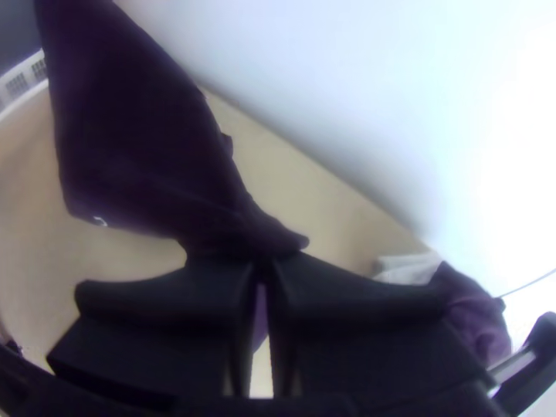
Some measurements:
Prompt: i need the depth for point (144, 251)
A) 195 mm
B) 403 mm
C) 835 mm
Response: B) 403 mm

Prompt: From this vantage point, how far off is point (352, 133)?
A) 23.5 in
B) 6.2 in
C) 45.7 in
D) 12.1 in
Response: A) 23.5 in

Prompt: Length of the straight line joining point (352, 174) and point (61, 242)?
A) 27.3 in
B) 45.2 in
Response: A) 27.3 in

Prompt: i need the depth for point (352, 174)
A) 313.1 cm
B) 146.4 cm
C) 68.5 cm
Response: C) 68.5 cm

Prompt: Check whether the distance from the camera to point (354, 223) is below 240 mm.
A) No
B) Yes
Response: A) No

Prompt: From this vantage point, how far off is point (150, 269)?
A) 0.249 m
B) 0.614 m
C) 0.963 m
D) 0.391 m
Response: D) 0.391 m

